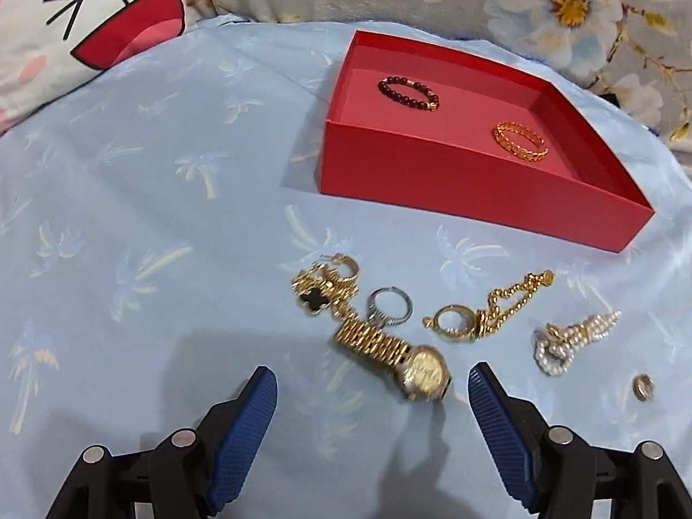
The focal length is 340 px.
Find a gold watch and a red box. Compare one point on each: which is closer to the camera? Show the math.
Gold watch: pixel (420, 369), depth ≈ 13.1 cm
Red box: pixel (386, 152), depth ≈ 17.2 cm
Depths: 13.1 < 17.2
Closer to the camera: gold watch
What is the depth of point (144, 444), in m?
0.10
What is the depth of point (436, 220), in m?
0.20
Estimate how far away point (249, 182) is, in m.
0.19
